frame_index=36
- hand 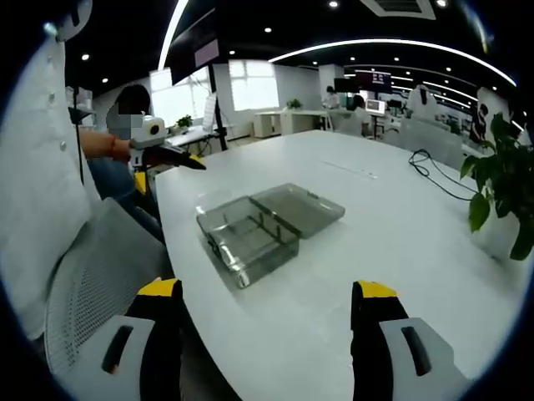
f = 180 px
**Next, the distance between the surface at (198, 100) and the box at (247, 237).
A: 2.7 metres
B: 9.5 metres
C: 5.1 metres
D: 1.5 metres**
C

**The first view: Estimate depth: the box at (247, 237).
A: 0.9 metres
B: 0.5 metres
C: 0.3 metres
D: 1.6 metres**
C

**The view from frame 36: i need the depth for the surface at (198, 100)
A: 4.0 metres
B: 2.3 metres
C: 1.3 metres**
A

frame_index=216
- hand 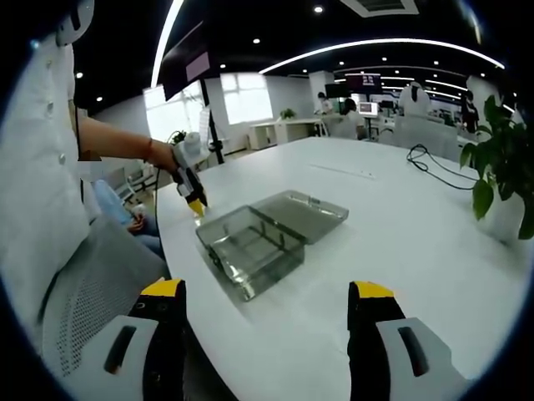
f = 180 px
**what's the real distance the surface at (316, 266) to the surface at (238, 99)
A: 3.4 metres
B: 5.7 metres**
B

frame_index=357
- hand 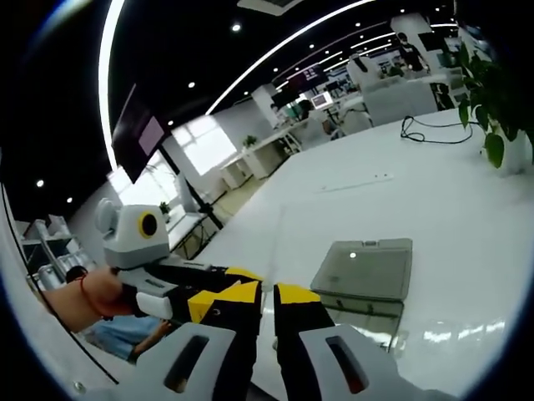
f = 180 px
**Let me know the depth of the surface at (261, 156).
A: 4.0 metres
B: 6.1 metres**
A

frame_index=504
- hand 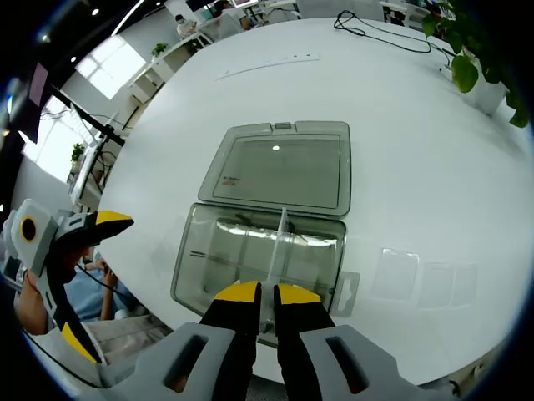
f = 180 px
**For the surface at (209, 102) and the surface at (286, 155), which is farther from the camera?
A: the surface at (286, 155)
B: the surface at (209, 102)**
B

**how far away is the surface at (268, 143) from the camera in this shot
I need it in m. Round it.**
0.2 metres

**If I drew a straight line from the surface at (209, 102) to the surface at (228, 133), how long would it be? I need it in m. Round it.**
0.2 metres

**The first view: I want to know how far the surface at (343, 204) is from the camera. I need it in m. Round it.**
0.4 metres

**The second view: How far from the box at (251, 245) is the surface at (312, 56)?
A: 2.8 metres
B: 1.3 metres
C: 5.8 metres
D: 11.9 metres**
C

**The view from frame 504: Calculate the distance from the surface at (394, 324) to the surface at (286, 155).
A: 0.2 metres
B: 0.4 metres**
A

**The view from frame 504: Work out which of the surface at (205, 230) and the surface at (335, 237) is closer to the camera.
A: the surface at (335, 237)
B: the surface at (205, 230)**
A

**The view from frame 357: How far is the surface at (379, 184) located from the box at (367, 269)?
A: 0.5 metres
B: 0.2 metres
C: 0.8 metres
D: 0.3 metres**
D

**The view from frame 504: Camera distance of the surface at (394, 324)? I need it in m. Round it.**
0.1 metres

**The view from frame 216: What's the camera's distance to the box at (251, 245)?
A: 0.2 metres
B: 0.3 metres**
B

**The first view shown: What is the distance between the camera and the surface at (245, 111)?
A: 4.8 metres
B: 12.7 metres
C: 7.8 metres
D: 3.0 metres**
A

